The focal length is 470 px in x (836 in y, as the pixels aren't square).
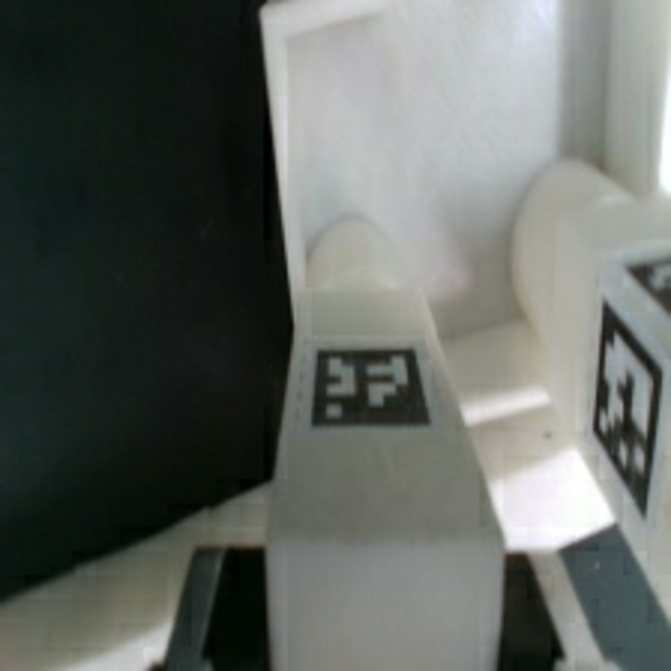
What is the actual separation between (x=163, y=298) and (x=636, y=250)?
5.20 inches

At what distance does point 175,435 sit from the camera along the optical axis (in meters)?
0.16

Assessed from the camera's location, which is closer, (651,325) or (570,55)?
(651,325)

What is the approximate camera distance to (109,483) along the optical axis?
0.17 meters

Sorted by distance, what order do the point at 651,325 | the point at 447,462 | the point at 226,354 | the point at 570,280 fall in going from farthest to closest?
the point at 226,354 → the point at 570,280 → the point at 651,325 → the point at 447,462

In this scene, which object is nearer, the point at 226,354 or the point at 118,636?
the point at 118,636

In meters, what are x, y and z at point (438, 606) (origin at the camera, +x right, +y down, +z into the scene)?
(0.013, 0.021, 0.064)

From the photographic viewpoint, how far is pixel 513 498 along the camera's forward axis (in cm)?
13.1

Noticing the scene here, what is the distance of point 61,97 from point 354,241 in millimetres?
87

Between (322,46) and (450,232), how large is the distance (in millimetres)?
53

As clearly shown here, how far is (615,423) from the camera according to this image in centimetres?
11.3

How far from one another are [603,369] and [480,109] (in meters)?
0.06

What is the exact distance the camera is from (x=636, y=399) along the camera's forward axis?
10.5 centimetres

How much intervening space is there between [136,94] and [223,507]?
0.08 m

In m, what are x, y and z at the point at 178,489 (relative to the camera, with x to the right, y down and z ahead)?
(-0.057, 0.032, 0.167)

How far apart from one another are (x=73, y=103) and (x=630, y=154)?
165 mm

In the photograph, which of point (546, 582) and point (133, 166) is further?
point (133, 166)

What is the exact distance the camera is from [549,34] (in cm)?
14.2

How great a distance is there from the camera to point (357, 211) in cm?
15.0

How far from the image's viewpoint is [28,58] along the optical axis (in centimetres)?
13.2

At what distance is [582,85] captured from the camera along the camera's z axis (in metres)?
0.15

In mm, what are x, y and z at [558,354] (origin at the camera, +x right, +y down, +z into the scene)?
(63, 4, 138)

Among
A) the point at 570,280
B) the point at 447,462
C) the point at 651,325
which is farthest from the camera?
the point at 570,280
